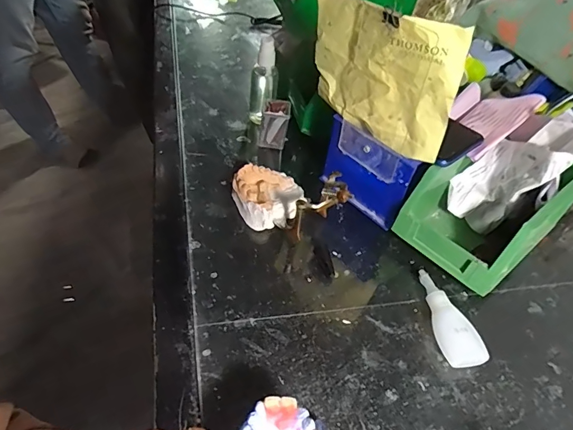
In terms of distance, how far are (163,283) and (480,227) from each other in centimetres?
31.6

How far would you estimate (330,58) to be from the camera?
40.2 cm

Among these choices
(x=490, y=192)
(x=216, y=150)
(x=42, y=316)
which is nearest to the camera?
(x=490, y=192)

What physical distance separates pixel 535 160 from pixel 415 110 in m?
0.135

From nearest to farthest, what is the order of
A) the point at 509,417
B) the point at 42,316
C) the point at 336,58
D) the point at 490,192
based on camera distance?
the point at 509,417 < the point at 336,58 < the point at 490,192 < the point at 42,316

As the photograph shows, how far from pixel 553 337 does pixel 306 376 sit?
0.727 ft

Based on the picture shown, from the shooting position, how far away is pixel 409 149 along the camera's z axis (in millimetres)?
386

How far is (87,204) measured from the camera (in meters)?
1.540

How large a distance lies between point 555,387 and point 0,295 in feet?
4.553

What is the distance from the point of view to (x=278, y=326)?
1.158 feet

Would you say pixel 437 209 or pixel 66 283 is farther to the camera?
pixel 66 283

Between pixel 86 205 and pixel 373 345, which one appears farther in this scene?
pixel 86 205

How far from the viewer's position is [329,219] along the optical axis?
44.8 cm

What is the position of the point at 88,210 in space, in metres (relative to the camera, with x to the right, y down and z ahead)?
(-0.736, -0.017, 1.513)

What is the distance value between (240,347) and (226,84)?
422 millimetres

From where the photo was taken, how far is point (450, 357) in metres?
0.336

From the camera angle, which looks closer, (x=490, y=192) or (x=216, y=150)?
(x=490, y=192)

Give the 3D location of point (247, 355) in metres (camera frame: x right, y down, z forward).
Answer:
(-0.031, 0.111, 0.330)

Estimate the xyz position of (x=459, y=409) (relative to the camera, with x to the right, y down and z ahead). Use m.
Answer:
(0.128, 0.145, 0.321)

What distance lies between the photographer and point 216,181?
470mm

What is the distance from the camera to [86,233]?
1.420m

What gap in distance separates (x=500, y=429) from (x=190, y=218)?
0.315 m

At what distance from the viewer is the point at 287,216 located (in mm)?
435
